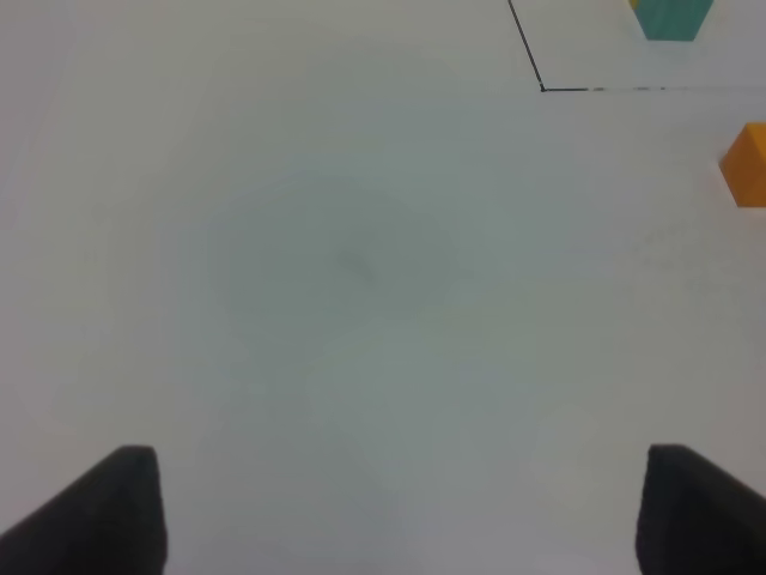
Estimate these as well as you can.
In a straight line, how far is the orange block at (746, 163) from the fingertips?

440 mm

